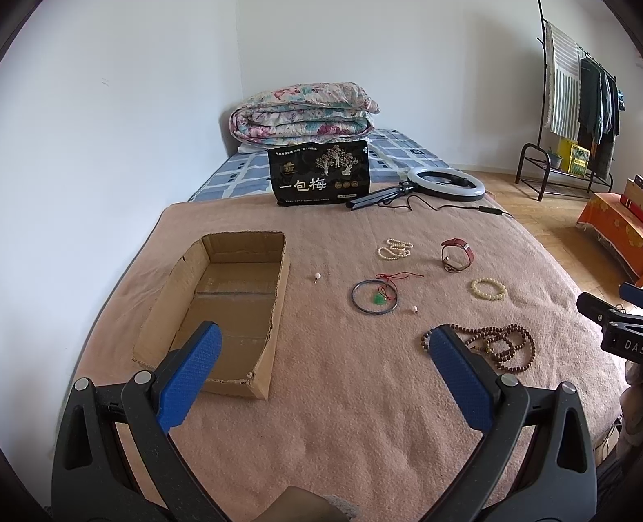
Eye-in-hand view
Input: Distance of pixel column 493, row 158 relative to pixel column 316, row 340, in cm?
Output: Looks like 220.7 cm.
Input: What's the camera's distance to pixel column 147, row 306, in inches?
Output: 14.5 in.
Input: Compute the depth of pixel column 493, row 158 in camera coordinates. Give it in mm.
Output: 1647 mm, roughly.
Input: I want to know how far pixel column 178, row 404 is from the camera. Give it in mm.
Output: About 67 mm from the camera.
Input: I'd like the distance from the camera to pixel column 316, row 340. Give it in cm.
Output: The camera is 31.9 cm from pixel column 316, row 340.
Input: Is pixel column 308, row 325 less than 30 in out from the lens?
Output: yes
